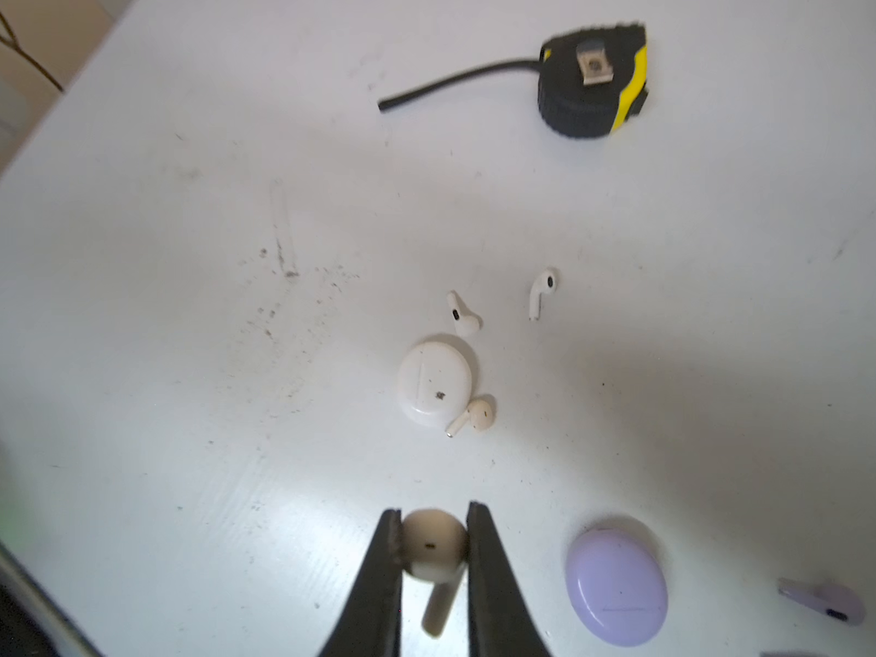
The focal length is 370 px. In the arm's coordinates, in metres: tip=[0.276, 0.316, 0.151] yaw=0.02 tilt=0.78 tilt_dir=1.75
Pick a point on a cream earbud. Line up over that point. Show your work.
Cream earbud: at (433, 549)
Where the gripper would land: (429, 529)
Error right in the picture ≈ 0.001 m
Error up in the picture ≈ -0.003 m
Picture right, in the arm's axes = (cos(yaw), sin(yaw)) = (cos(0.02), sin(0.02)) = (1.000, 0.020)
Picture up, in the arm's axes = (-sin(yaw), cos(yaw)) = (-0.020, 1.000)
Move = error right · picture right + error up · picture up = 0.001 · (1.000, 0.020) + (-0.003) · (-0.020, 1.000) = (0.001, -0.003) m
New position = tip + move = (0.276, 0.316) + (0.001, -0.003) = (0.277, 0.313) m
Length of the move = √(0.001² + (-0.003)²) = 0.003 m
Lined up to begin with (within 0.02 m)? 0.003 < 0.02, so yes
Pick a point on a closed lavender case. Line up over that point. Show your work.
Closed lavender case: at (617, 580)
Where the gripper would land: (429, 529)
Error right in the picture ≈ 0.077 m
Error up in the picture ≈ -0.044 m
Picture right, in the arm's axes = (cos(yaw), sin(yaw)) = (cos(0.02), sin(0.02)) = (1.000, 0.020)
Picture up, in the arm's axes = (-sin(yaw), cos(yaw)) = (-0.020, 1.000)
Move = error right · picture right + error up · picture up = 0.077 · (1.000, 0.020) + (-0.044) · (-0.020, 1.000) = (0.078, -0.042) m
New position = tip + move = (0.276, 0.316) + (0.078, -0.042) = (0.354, 0.274) m
Length of the move = √(0.078² + (-0.042)²) = 0.089 m
Lined up to begin with (within 0.02 m)? 0.089 ≥ 0.02, so no
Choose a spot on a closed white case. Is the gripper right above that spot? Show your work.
Closed white case: at (433, 379)
Where the gripper would land: (429, 529)
Error right in the picture ≈ -0.016 m
Error up in the picture ≈ 0.054 m
Picture right, in the arm's axes = (cos(yaw), sin(yaw)) = (cos(0.02), sin(0.02)) = (1.000, 0.020)
Picture up, in the arm's axes = (-sin(yaw), cos(yaw)) = (-0.020, 1.000)
Move = error right · picture right + error up · picture up = -0.016 · (1.000, 0.020) + 0.054 · (-0.020, 1.000) = (-0.017, 0.054) m
New position = tip + move = (0.276, 0.316) + (-0.017, 0.054) = (0.259, 0.370) m
Length of the move = √((-0.017)² + 0.054²) = 0.057 m
Lined up (within 0.02 m)? 0.057 ≥ 0.02, so no
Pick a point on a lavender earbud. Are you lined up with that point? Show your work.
Lavender earbud: at (820, 605)
Where the gripper would land: (429, 529)
Error right in the picture ≈ 0.173 m
Error up in the picture ≈ -0.052 m
Picture right, in the arm's axes = (cos(yaw), sin(yaw)) = (cos(0.02), sin(0.02)) = (1.000, 0.020)
Picture up, in the arm's axes = (-sin(yaw), cos(yaw)) = (-0.020, 1.000)
Move = error right · picture right + error up · picture up = 0.173 · (1.000, 0.020) + (-0.052) · (-0.020, 1.000) = (0.174, -0.049) m
New position = tip + move = (0.276, 0.316) + (0.174, -0.049) = (0.450, 0.267) m
Length of the move = √(0.174² + (-0.049)²) = 0.181 m
Lined up (within 0.02 m)? 0.181 ≥ 0.02, so no
